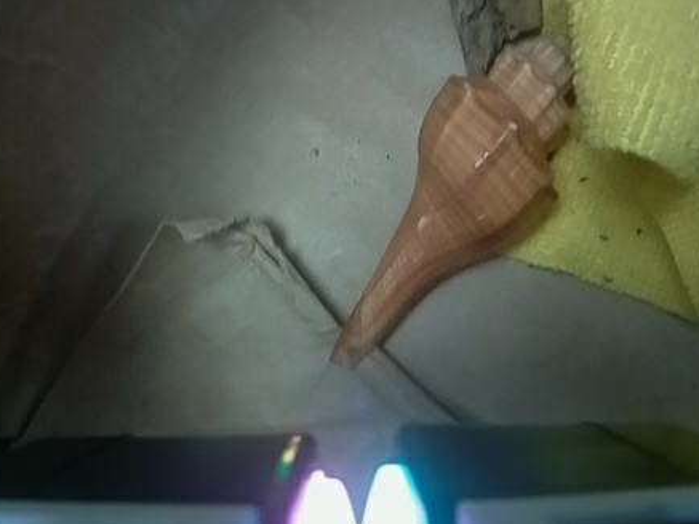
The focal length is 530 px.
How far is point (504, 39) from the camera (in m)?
0.121
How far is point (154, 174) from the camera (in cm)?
13.9
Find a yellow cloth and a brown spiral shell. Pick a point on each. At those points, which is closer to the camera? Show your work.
Yellow cloth: at (682, 71), depth ≈ 8.2 cm
Brown spiral shell: at (464, 198), depth ≈ 10.8 cm
Depths: 8.2 < 10.8
Closer to the camera: yellow cloth
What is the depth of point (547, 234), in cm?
12.6
